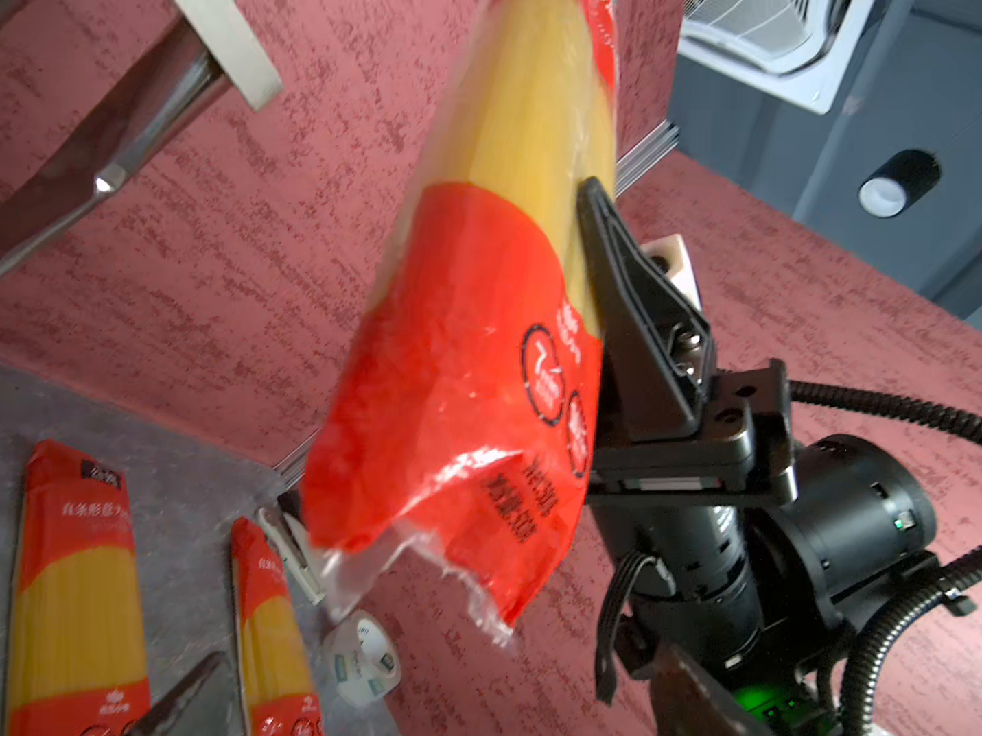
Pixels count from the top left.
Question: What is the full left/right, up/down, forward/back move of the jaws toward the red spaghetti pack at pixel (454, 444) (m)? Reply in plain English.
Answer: The fingertips will meet the red spaghetti pack at pixel (454, 444) after a gripper-frame move of 0.003 m to the right, 0.048 m up and 0.005 m forward.

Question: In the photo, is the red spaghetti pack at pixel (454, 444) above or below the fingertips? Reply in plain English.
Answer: The red spaghetti pack at pixel (454, 444) appears above the fingertips in the photo.

